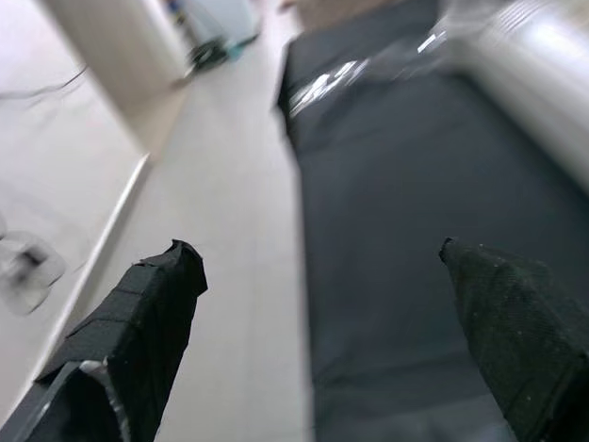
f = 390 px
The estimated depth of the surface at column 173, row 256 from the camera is 8.9 centimetres.
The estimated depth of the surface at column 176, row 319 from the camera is 8.5 centimetres.
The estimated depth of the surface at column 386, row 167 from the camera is 28.1 centimetres.
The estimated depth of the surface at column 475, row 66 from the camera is 33.2 centimetres.
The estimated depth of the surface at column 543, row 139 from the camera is 24.0 centimetres.
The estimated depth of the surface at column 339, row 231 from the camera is 25.0 centimetres.
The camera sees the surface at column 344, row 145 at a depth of 32.0 centimetres.
